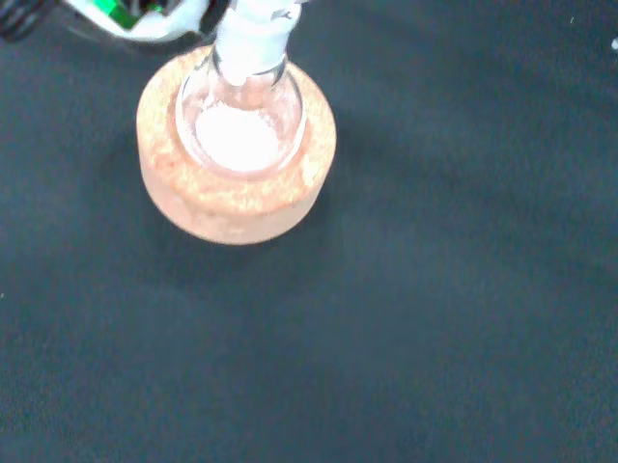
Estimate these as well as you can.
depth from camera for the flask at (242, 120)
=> 22.1 cm
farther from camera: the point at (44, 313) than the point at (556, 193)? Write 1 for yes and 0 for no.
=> 0
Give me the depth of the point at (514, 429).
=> 23.7 cm
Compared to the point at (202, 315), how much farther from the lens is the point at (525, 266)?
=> 4.3 cm
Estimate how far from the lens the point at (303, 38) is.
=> 29.8 cm
